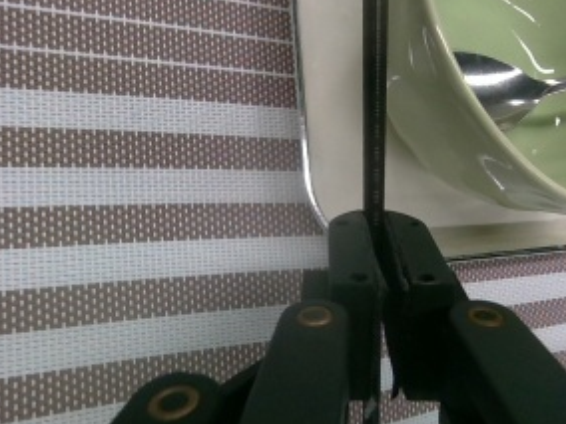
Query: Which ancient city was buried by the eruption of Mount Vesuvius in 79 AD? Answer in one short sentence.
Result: The eruption buried the Roman city of Pompeii.
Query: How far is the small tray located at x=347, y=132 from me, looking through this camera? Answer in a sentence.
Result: The small tray located at x=347, y=132 has a depth from the camera of 15.5 centimeters.
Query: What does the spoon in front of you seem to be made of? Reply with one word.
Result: Metal
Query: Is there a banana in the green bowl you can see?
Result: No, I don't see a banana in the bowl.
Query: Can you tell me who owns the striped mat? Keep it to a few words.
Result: I can't tell from the photo.
